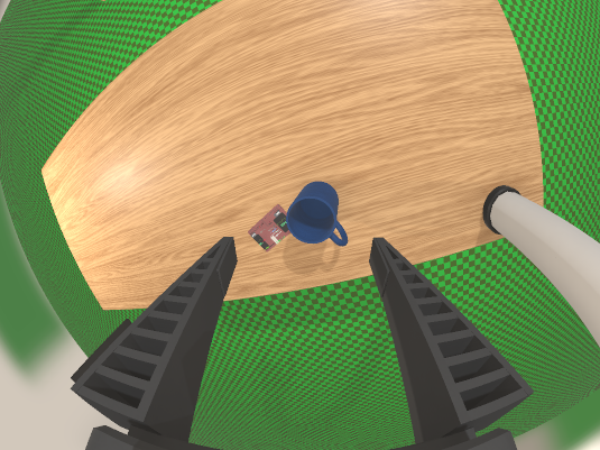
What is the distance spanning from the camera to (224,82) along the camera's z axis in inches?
14.59

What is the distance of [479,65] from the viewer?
0.922 ft

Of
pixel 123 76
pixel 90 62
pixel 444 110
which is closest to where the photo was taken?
pixel 444 110

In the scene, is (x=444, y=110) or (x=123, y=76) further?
(x=123, y=76)

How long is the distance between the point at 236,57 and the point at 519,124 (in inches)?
20.15

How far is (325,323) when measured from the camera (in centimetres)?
133.5

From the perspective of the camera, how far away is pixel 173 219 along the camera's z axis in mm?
490

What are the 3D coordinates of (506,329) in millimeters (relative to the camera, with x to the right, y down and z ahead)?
(1353, 691, 1156)

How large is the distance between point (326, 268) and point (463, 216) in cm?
27.3

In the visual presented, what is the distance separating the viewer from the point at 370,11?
0.287 m

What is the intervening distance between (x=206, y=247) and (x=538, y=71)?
1546mm

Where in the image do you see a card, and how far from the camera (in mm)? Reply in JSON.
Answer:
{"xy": [270, 228], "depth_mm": 454}

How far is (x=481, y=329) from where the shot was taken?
3.886 feet

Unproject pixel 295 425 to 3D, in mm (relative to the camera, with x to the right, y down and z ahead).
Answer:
(-48, 2000, 1946)

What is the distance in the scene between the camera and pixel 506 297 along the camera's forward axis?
1081 mm

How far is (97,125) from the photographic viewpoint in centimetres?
44.2

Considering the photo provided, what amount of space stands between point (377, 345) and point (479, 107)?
1.388 meters

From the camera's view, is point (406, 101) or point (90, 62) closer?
point (406, 101)

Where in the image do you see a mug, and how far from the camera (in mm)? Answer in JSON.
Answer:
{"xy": [315, 214], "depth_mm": 426}
